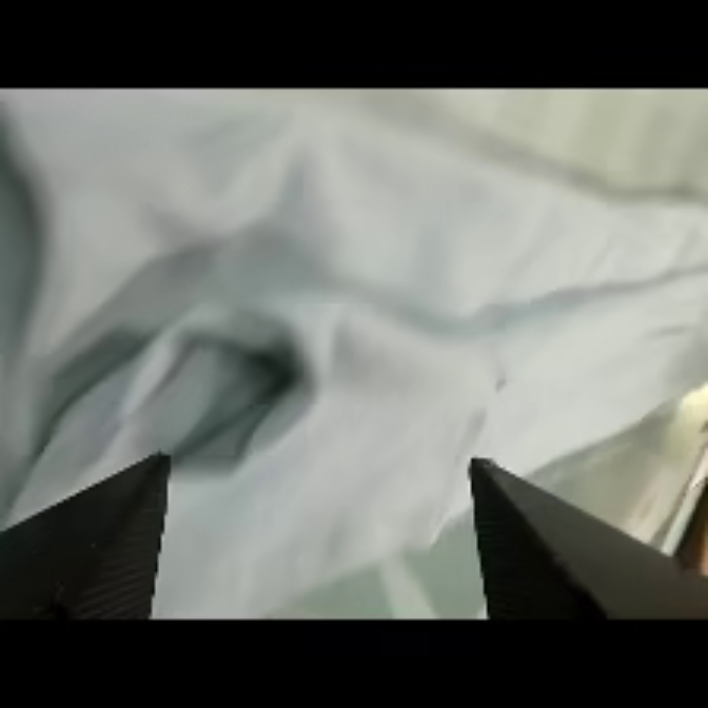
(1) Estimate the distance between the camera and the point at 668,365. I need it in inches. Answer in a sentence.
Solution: The point at 668,365 sits about 24.4 inches away.
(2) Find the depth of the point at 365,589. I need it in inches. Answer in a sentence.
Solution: It's about 15.4 inches away.
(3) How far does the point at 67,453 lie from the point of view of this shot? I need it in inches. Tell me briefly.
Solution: Somewhere near 8.2 inches.
